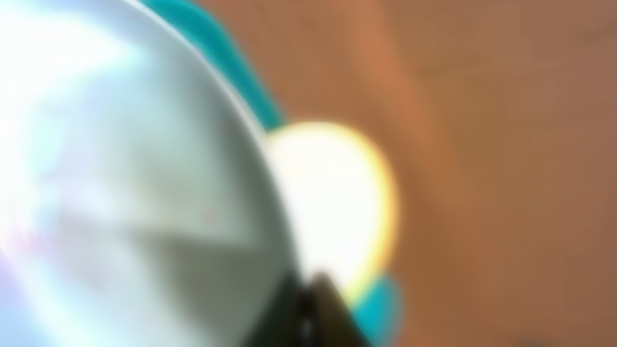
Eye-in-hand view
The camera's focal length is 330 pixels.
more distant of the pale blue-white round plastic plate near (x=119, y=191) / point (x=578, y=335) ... point (x=578, y=335)
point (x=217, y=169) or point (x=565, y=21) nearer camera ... point (x=217, y=169)
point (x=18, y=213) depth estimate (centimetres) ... 13
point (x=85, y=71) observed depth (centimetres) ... 12
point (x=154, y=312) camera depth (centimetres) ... 13
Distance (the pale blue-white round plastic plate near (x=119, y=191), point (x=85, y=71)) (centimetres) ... 5
